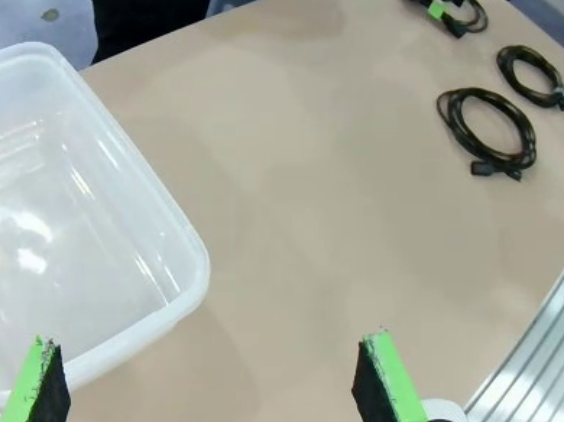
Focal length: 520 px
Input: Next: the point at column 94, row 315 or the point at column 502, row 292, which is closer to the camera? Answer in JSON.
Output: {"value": "point at column 94, row 315"}
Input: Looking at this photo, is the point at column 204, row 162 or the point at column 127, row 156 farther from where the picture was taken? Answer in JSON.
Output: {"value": "point at column 204, row 162"}
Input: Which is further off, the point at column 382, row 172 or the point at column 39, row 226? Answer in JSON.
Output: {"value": "point at column 382, row 172"}
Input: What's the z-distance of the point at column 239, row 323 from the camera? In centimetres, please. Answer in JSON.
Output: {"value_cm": 49.4}
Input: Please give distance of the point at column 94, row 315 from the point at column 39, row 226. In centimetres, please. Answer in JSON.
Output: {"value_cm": 11.5}
